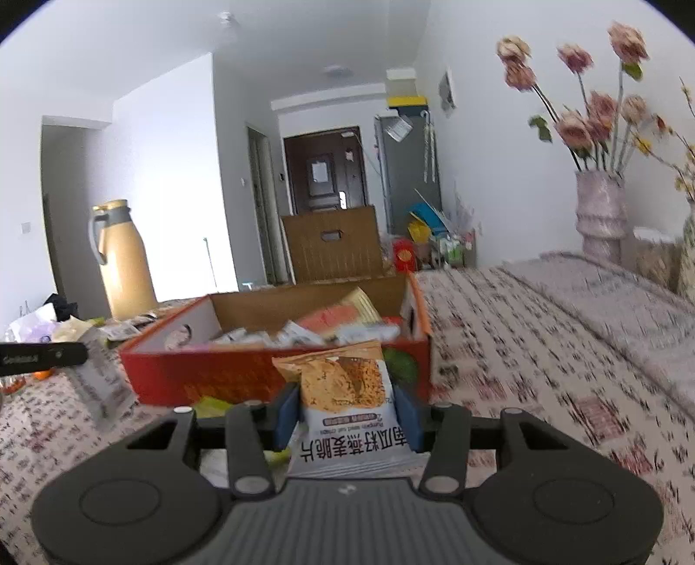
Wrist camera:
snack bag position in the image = (x=348, y=391)
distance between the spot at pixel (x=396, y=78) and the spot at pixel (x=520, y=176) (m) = 2.93
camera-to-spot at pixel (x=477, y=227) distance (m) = 1.92
